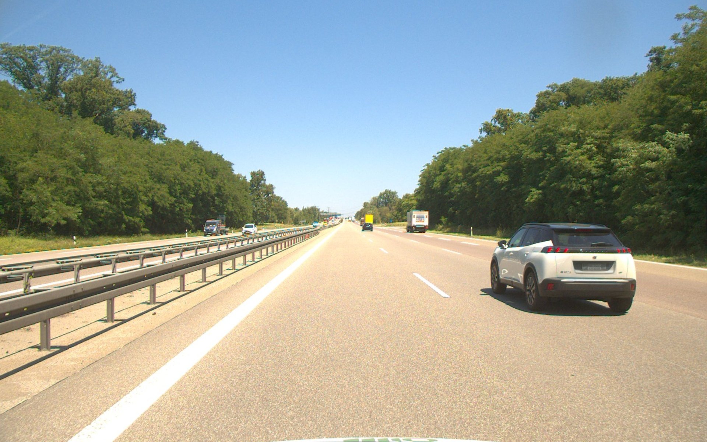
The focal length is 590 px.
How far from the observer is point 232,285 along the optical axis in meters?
14.4

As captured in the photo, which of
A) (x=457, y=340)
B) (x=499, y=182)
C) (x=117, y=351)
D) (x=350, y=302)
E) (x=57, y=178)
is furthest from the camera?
(x=499, y=182)

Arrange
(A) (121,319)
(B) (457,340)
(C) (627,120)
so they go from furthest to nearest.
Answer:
(C) (627,120)
(A) (121,319)
(B) (457,340)

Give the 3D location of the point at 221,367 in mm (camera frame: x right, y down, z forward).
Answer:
(-1463, 1518, 6304)

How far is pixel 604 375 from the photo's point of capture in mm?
6109

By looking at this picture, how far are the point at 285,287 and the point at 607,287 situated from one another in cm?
754

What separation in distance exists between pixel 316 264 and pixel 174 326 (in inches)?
497

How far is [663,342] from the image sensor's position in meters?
7.90

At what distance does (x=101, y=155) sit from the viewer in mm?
67034

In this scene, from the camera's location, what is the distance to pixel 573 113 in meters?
57.8

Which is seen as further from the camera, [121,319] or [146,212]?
[146,212]

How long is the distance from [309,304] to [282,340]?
3343mm

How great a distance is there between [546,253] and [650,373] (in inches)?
162

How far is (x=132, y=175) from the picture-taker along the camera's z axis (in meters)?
76.1

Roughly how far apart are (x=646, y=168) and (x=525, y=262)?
2843 centimetres

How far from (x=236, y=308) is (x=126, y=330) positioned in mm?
2469

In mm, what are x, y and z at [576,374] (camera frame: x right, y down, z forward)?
(2247, 1543, 6152)

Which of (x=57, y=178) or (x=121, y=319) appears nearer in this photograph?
(x=121, y=319)

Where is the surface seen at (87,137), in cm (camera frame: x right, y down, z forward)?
(-2827, -789, 6180)

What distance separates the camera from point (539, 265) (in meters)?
10.5

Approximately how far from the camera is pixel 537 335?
8262 millimetres

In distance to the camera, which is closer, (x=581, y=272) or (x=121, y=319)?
(x=581, y=272)

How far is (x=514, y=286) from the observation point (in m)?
12.2
